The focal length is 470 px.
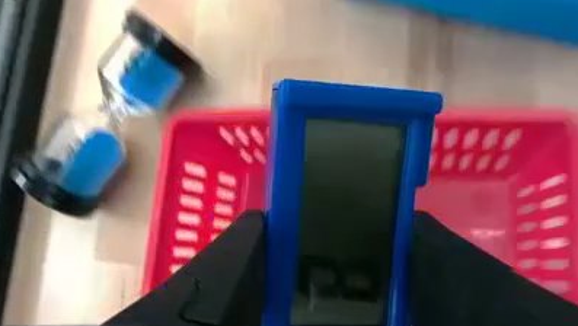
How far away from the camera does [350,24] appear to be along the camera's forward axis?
0.33 meters

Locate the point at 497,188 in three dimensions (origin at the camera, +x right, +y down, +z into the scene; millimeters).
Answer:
(119, 14, 269)

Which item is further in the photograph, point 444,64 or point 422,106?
point 444,64

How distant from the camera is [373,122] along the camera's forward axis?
0.10m

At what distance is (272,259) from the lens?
0.10 m

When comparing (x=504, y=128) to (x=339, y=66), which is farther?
(x=339, y=66)

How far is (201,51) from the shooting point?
0.37 m

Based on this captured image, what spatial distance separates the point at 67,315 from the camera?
33.5cm

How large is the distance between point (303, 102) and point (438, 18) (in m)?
0.25

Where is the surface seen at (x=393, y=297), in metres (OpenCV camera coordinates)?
(0.023, 0.029, 0.102)

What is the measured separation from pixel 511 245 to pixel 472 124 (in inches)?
3.40

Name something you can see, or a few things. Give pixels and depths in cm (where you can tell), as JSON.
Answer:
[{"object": "blue sand timer", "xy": [102, 114]}, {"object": "red tray", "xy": [503, 173], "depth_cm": 26.0}, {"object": "blue-framed dark rectangle", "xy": [348, 227], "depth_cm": 10.5}]

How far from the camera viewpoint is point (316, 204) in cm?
10.5

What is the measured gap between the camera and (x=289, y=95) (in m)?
0.10

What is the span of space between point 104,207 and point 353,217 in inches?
11.38

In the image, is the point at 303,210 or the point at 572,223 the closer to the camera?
the point at 303,210

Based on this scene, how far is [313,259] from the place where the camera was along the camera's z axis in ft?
0.34
